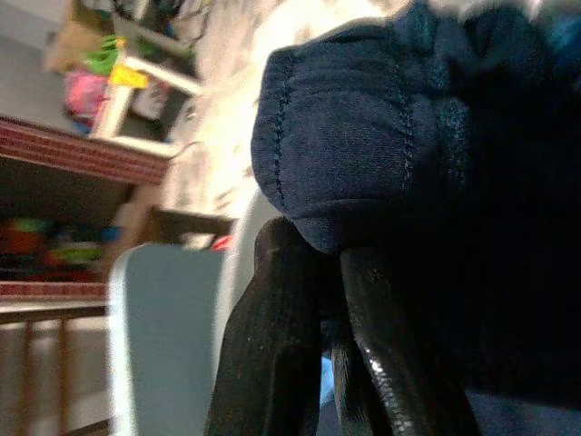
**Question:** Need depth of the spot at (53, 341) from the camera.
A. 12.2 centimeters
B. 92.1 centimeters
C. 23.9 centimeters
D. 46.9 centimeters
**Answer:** B

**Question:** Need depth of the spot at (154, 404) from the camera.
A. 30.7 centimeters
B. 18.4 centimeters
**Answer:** A

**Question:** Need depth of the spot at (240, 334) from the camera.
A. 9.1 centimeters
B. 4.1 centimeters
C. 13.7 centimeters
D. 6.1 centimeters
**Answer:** D

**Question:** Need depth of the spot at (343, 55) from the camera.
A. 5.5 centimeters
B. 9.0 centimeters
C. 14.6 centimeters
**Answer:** B

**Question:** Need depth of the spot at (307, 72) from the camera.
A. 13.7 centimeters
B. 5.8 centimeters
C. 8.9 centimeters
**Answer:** C

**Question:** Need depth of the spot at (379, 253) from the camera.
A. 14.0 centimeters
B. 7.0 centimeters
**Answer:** B

